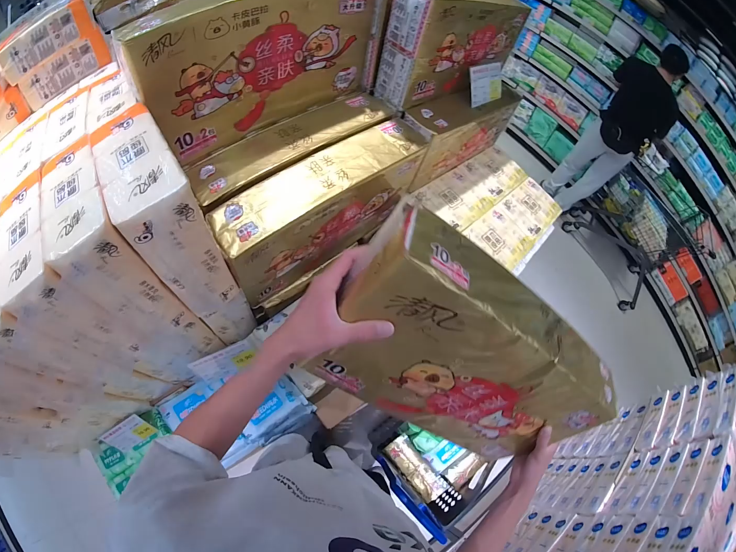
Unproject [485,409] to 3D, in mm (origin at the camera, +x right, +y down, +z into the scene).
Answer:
(160, 174, 383)

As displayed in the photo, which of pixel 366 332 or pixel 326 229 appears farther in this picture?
pixel 326 229

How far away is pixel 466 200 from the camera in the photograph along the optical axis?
0.78 metres

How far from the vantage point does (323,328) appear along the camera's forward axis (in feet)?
1.08

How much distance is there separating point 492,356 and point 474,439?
221 mm

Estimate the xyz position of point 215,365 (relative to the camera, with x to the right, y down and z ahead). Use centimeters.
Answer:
(-32.1, 19.3, 61.6)

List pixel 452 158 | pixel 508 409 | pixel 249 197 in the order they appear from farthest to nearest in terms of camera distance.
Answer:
pixel 452 158, pixel 249 197, pixel 508 409

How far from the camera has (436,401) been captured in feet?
1.31

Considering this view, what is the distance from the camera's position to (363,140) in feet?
1.80

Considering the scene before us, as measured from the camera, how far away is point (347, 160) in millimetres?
523

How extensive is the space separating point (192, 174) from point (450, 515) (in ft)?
3.75

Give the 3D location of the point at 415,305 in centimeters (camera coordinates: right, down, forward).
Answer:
(4.3, 2.6, 29.1)

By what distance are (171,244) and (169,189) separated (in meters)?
0.07

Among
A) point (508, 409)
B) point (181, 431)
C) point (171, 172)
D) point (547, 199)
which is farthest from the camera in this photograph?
point (547, 199)

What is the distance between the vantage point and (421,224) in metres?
0.29

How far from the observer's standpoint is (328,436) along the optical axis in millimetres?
1353

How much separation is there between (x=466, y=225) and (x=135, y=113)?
2.294ft

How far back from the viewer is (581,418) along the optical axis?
13.67 inches

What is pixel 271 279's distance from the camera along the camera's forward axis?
1.920 ft

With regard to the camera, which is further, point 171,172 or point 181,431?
point 181,431

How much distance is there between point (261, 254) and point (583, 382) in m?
0.48

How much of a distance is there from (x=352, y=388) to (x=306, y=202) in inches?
11.05

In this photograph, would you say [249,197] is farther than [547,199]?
No
